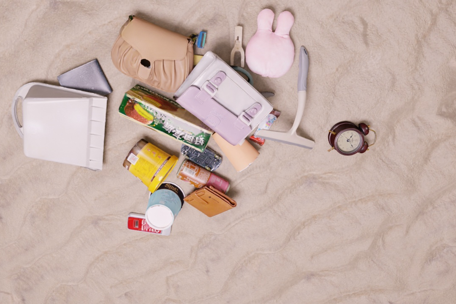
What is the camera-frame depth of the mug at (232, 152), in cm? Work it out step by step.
Edges: (215, 132), (243, 170)
Physical size parallel to the image plane: about 12.5 cm
Apparent size = sqrt((243 - 215)^2 + (170 - 132)^2) = 47 px
Focal length: about 390 px
Depth = focal length * physical size / apparent size = 390 * 12.5 / 47 = 103.7 cm
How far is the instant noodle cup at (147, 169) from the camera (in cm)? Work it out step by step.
Edges: (130, 150), (167, 176)
Physical size parallel to the image plane: about 12.4 cm
Apparent size = sqrt((167 - 130)^2 + (176 - 150)^2) = 45 px
Depth = focal length * physical size / apparent size = 390 * 12.4 / 45 = 107.5 cm
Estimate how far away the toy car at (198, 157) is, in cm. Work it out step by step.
Edges: (182, 144), (219, 165)
Physical size parallel to the image plane: about 11.9 cm
Apparent size = sqrt((219 - 182)^2 + (165 - 144)^2) = 43 px
Depth = focal length * physical size / apparent size = 390 * 11.9 / 43 = 107.9 cm
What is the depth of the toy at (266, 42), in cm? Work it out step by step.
Edges: (268, 8), (269, 77)
Physical size parallel to the image plane: about 16.8 cm
Apparent size = sqrt((269 - 268)^2 + (77 - 8)^2) = 69 px
Depth = focal length * physical size / apparent size = 390 * 16.8 / 69 = 95.0 cm
